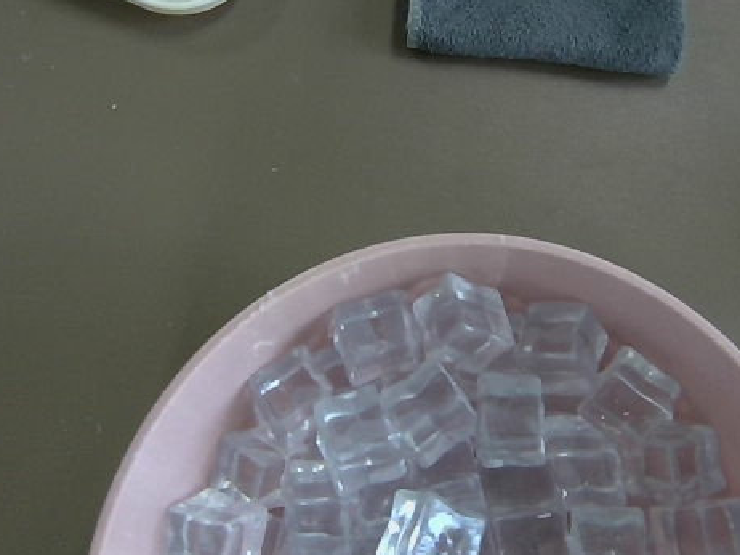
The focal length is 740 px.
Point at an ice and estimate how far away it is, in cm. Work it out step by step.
Position in the image: (215, 530)
Opposite edges: (168, 534), (260, 547)
Apparent span = sqrt((260 - 168)^2 + (547 - 534)^2) = 93 px
Real span: about 2.8 cm
Depth = focal length * real span / apparent span = 740 * 2.8 / 93 = 22.3 cm
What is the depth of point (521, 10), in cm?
32.6
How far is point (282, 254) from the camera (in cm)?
30.9
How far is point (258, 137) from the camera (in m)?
0.321
